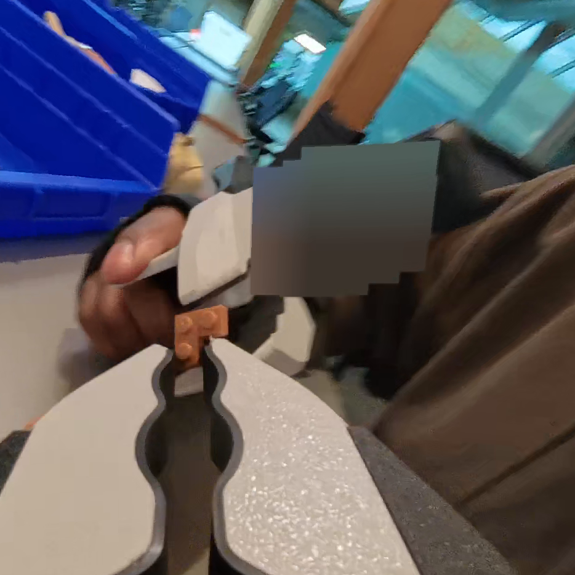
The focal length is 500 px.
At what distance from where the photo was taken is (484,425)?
300 millimetres

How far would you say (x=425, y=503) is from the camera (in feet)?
0.261

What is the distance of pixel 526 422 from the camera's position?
0.283m

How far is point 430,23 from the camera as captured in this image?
1.764 m

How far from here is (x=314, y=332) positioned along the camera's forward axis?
0.234m

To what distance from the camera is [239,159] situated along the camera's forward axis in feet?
0.711

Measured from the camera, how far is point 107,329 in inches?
9.02

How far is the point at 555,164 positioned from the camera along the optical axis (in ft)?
12.191
